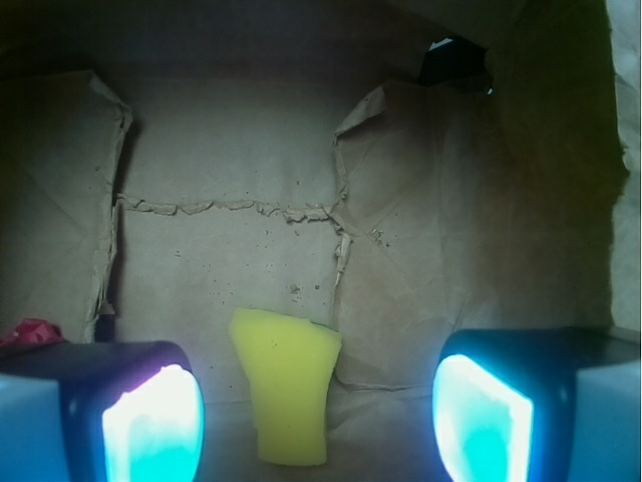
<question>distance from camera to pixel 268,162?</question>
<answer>6.5 in.</answer>
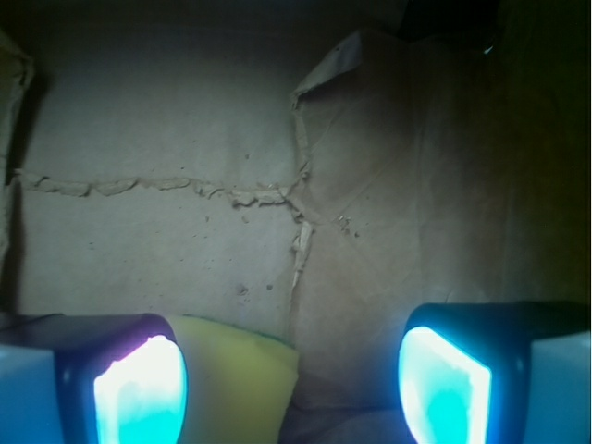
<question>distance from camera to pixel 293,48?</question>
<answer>4.9 in.</answer>
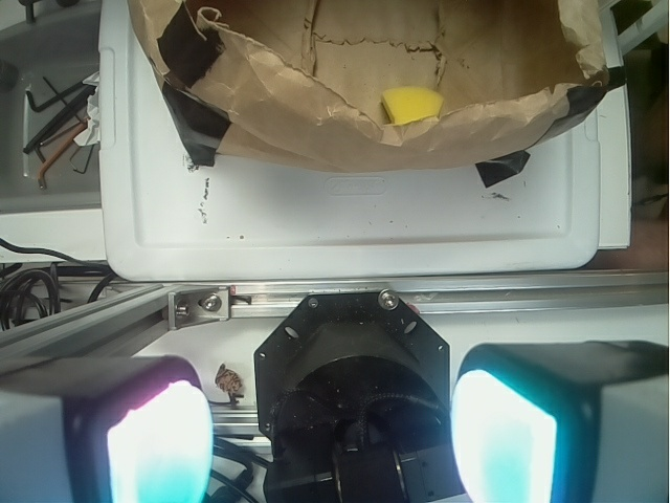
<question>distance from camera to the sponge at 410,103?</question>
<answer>9.8 in.</answer>
